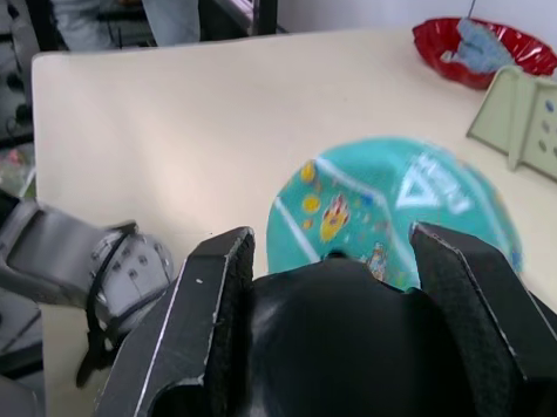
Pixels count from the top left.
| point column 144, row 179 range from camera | 502 mm. |
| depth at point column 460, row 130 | 599 mm. |
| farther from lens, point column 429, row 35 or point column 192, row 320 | Point column 429, row 35. |
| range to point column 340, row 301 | 77 mm. |
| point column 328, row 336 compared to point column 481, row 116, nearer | Point column 328, row 336. |
